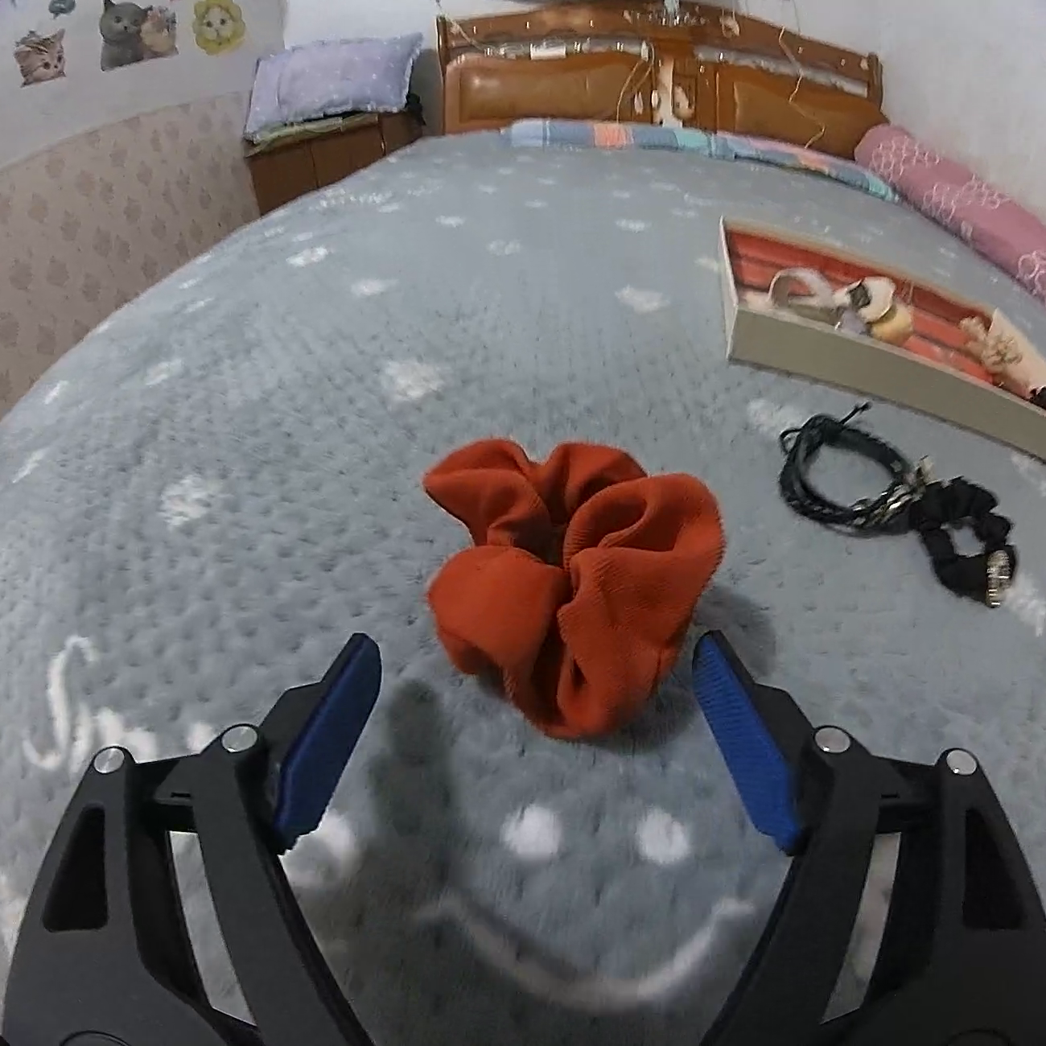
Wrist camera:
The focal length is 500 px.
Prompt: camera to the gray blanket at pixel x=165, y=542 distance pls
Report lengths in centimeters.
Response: 16.3 cm

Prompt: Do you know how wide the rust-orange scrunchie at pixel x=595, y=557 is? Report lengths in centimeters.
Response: 6.3 cm

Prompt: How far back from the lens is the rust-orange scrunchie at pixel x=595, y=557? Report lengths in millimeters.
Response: 106 mm

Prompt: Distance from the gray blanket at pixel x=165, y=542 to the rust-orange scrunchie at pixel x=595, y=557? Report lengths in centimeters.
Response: 17.3 cm

